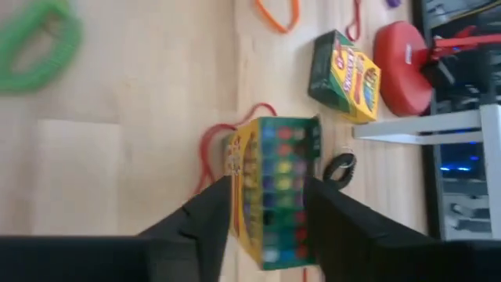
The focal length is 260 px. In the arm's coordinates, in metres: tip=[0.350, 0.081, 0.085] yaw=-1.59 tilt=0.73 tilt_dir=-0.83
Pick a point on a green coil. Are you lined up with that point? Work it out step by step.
Green coil: at (25, 23)
Where the gripper would land if lowered vertically: (189, 179)
Error right in the image ≈ -0.102 m
Error up in the image ≈ 0.087 m
Image right, in the arm's axes = (cos(yaw), sin(yaw)) = (cos(-1.59), sin(-1.59)) = (-0.019, -1.000)
Image up, in the arm's axes = (-sin(yaw), cos(yaw)) = (1.000, -0.019)
Move = error right × image right + error up × image up = -0.102 × (-0.019, -1.000) + 0.087 × (1.000, -0.019) = (0.089, 0.100) m
New position = tip + move = (0.350, 0.081) + (0.089, 0.100) = (0.439, 0.181) m
Length of the move = √(0.089² + 0.100²) = 0.134 m
Lined up (within 0.02 m)? 0.134 ≥ 0.02, so no
